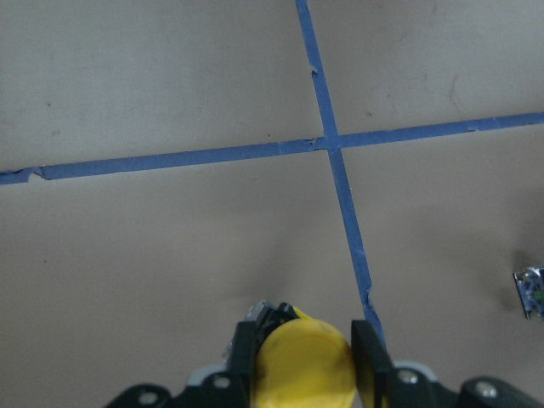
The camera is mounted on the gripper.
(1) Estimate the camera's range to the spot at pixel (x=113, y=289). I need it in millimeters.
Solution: About 244 millimetres from the camera.
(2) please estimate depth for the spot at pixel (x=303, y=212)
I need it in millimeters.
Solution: Around 272 millimetres.
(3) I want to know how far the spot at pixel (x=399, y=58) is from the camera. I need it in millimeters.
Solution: Somewhere near 316 millimetres.
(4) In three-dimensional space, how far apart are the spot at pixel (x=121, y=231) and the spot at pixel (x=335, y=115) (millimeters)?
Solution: roughly 172 millimetres
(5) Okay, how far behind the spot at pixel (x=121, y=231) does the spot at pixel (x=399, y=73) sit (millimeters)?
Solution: My estimate is 58 millimetres.
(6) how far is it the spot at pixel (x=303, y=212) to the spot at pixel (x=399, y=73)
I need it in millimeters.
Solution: I'd say 141 millimetres.
